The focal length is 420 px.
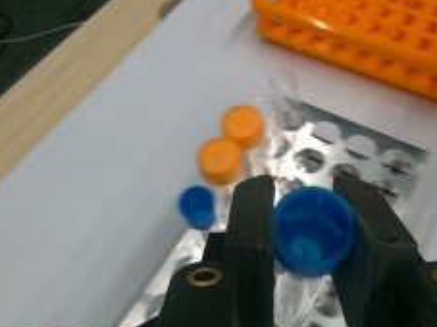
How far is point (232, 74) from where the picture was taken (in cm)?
39.8

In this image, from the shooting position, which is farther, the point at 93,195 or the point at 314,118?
the point at 93,195

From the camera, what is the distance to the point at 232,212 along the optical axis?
90 millimetres

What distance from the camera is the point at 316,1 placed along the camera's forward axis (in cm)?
36.8

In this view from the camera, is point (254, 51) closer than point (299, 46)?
No

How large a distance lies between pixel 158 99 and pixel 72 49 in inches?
5.84

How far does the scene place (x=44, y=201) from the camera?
34.7 centimetres

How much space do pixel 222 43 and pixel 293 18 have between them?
0.275ft

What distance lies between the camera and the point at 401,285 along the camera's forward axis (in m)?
0.071

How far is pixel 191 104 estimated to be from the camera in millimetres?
383

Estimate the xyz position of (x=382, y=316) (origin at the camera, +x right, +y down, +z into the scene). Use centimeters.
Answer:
(3.0, 2.8, 7.3)

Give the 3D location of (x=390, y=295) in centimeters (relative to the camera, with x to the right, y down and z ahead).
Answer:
(3.1, 2.4, 7.2)

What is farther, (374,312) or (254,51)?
(254,51)

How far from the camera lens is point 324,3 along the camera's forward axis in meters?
0.366

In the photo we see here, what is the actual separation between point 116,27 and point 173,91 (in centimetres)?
14.4

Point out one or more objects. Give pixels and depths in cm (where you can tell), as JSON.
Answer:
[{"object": "blue-capped clear tube", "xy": [314, 232]}, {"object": "metal tube rack", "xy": [357, 149], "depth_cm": 24.9}]

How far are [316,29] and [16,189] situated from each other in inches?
11.13

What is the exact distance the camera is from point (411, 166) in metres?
0.238
